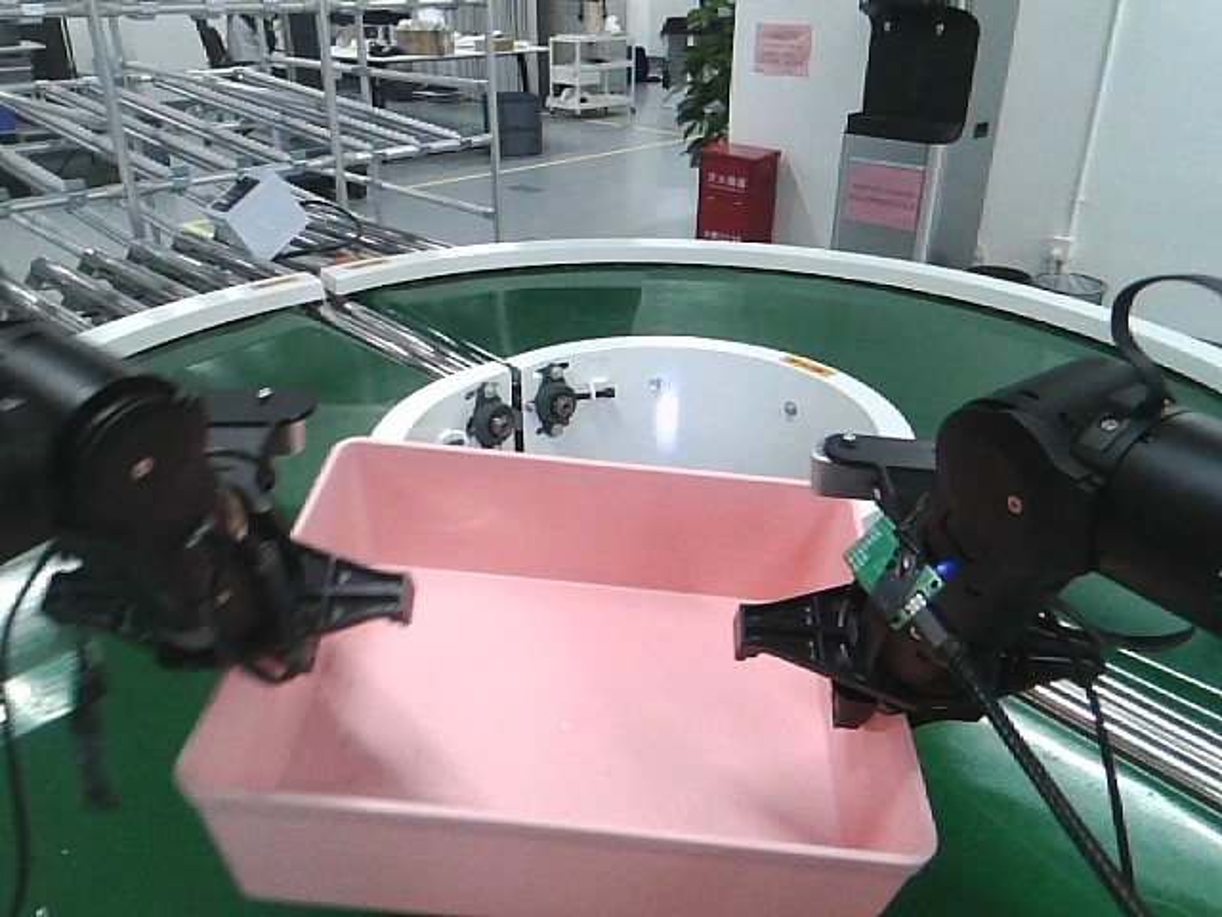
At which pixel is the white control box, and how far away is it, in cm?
(252, 207), 199.2 cm
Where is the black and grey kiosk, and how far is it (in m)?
(909, 178), 3.313 m
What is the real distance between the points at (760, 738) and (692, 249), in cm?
138.8
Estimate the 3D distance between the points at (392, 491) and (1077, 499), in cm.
43.8
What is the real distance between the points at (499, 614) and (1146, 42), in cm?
326.4
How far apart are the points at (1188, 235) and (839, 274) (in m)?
2.078
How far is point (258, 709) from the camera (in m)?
0.452
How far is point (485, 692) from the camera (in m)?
0.564
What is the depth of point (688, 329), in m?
1.535
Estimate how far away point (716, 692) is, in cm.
57.7
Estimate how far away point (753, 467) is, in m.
1.367
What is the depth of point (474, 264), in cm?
176.0
